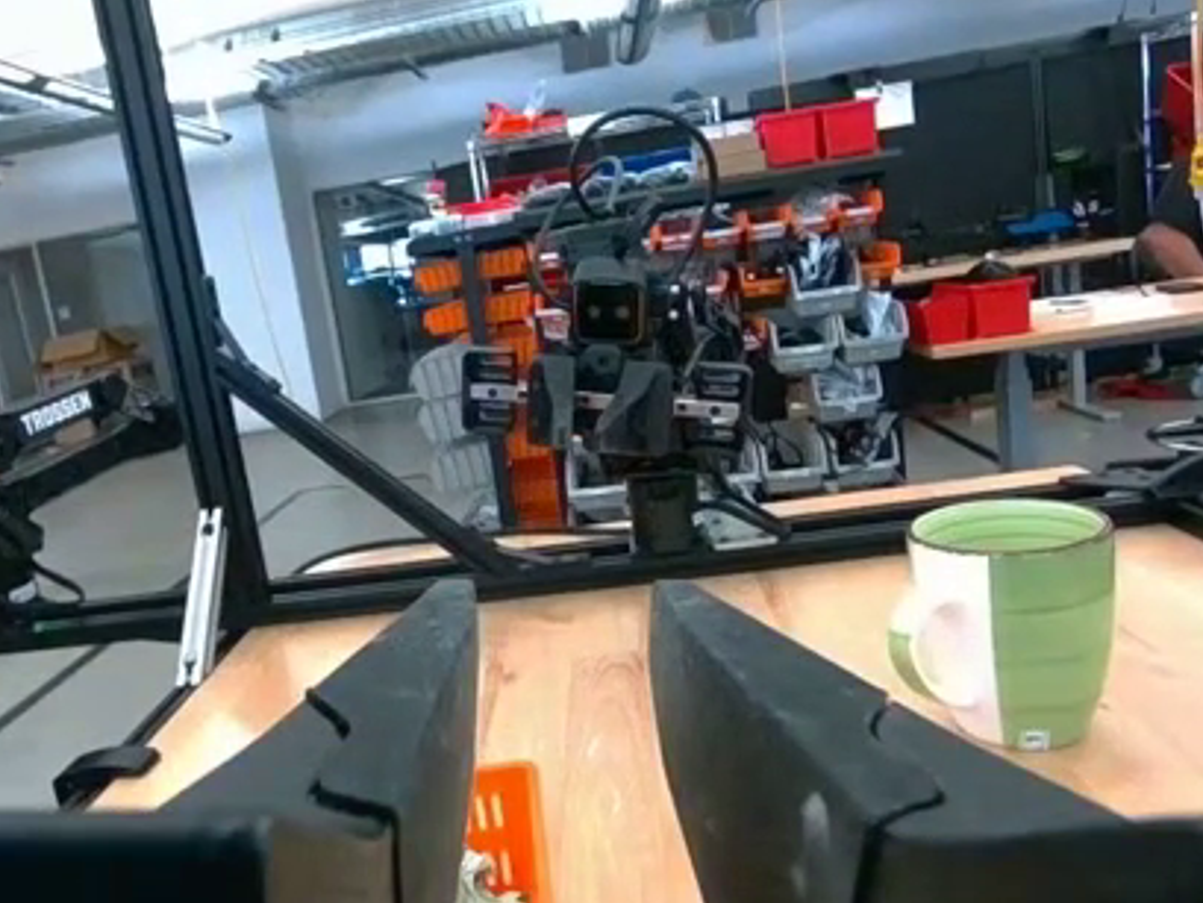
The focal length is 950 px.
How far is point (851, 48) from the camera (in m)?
4.502
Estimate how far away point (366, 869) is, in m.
0.050
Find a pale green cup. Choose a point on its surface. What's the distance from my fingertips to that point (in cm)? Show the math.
Where the fingertips would meet: at (558, 622), depth: about 10.9 cm
Pale green cup: at (1001, 639), depth: about 43.1 cm
Forward = object depth - fingertip depth = 43.1 - 10.9 = 32.2 cm
Right of the fingertips: about 23.3 cm
Down from the fingertips: about 6.3 cm
Straight-line distance = sqrt(forward^2 + right^2 + down^2) = sqrt(32.2^2 + 23.3^2 + 6.3^2) = 40.2 cm
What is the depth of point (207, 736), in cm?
62.0
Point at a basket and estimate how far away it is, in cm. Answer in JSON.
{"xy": [504, 807], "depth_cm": 40.4}
